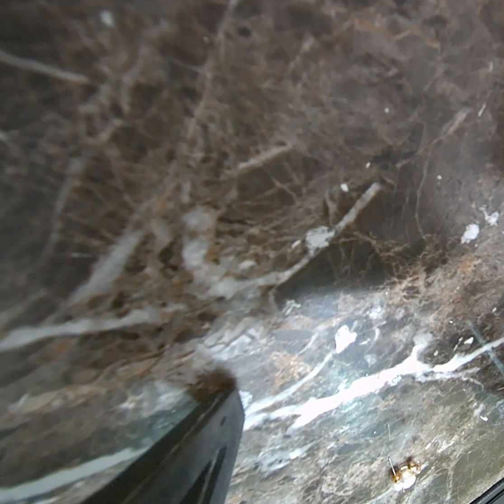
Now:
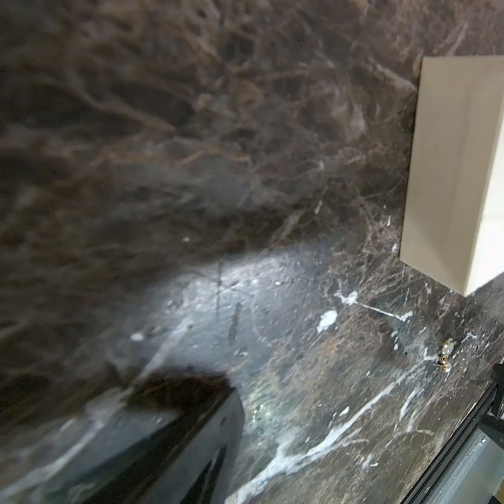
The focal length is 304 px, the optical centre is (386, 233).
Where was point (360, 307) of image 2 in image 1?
[499, 231]
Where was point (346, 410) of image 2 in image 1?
[470, 340]
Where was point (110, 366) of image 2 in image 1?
[326, 207]
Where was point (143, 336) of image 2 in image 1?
[347, 187]
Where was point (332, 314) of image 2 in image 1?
[475, 229]
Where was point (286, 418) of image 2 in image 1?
[424, 320]
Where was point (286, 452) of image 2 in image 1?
[418, 356]
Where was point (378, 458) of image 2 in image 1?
[488, 412]
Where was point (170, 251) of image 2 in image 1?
[375, 117]
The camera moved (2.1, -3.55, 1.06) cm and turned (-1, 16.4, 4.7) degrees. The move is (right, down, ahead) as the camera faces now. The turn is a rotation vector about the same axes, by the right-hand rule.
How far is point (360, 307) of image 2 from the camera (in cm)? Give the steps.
Same point in image 1: (499, 231)
Lens distortion: small, but non-square pixels can throw off triangulation
Estimated depth ≈ 13.2 cm
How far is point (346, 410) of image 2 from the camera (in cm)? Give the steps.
Same point in image 1: (470, 340)
Lens distortion: small, but non-square pixels can throw off triangulation
Estimated depth ≈ 14.9 cm
